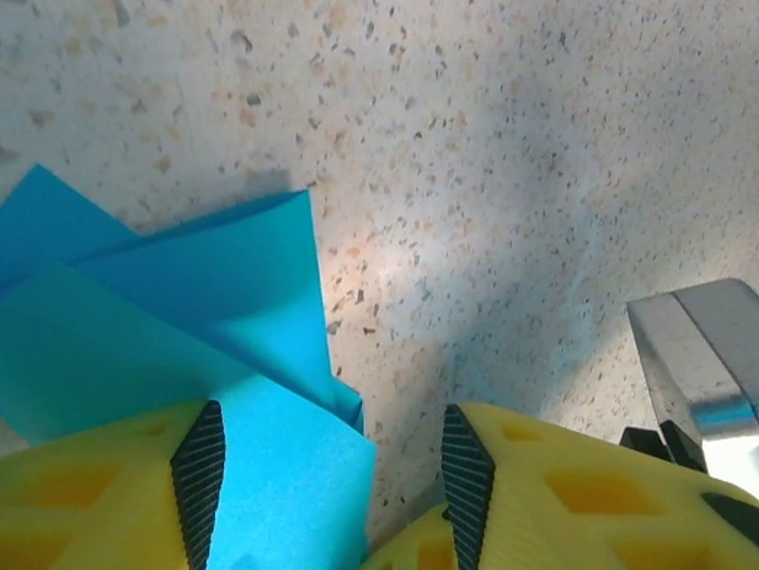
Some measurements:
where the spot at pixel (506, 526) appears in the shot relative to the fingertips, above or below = below
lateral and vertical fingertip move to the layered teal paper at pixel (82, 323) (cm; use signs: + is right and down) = -4, -2
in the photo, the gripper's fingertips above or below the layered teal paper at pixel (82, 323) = below
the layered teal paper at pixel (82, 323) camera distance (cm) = 9
